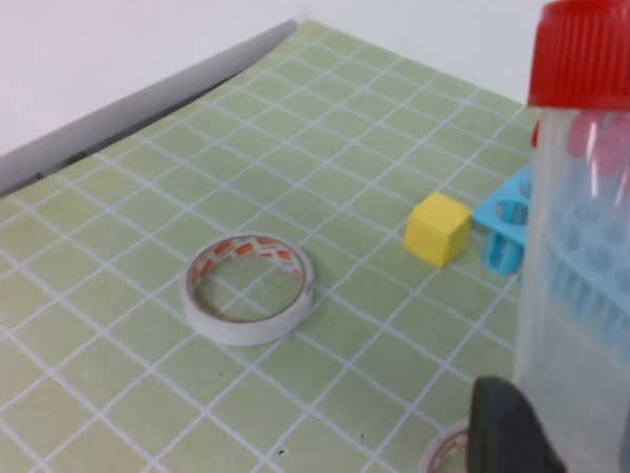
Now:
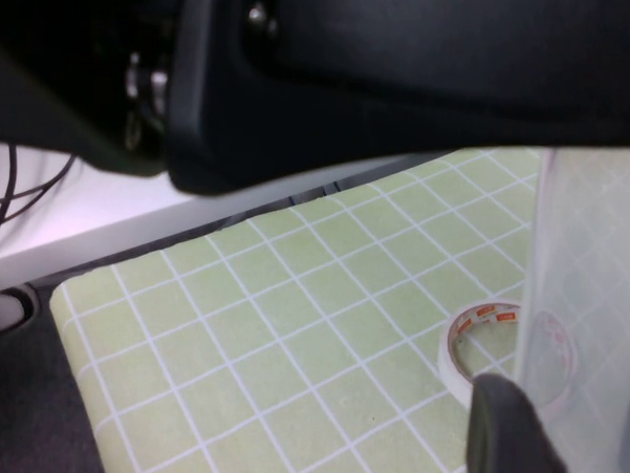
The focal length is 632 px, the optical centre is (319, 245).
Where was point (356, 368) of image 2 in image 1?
[98, 338]
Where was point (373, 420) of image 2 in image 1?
[121, 382]
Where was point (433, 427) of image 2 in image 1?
[184, 370]
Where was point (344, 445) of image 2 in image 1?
[92, 416]
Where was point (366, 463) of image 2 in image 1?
[118, 426]
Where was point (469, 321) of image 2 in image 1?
[209, 262]
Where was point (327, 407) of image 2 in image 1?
[70, 385]
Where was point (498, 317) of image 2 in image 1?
[237, 251]
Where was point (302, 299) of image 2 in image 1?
[29, 285]
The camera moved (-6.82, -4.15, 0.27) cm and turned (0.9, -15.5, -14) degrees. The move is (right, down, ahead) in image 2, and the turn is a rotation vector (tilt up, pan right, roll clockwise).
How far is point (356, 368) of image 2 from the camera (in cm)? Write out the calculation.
Match in image 1: (98, 338)
Lens distortion: small
Without the rotation = (98, 338) rotated by (-0.9, 15.5, 14) degrees = (260, 309)
Disparity in x = 260 - 356 = -96 px
Pixels from centre = 260 - 319 = -59 px
Depth = (focal length * move right - pixels from centre * move ahead) / disparity = (632 * (-6.82) - (-59) * 0.27) / (-96) = (-4310.24 - (-15.93)) / (-96) = -4294.31 / (-96) = 44.7 cm
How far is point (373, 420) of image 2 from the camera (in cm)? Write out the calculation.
Match in image 1: (121, 382)
Lens distortion: small
Without the rotation = (121, 382) rotated by (-0.9, 15.5, 14) degrees = (270, 356)
Disparity in x = 270 - 373 = -103 px
Pixels from centre = 270 - 319 = -49 px
Depth = (focal length * move right - pixels from centre * move ahead) / disparity = (632 * (-6.82) - (-49) * 0.27) / (-103) = (-4310.24 - (-13.23)) / (-103) = -4297.01 / (-103) = 41.7 cm
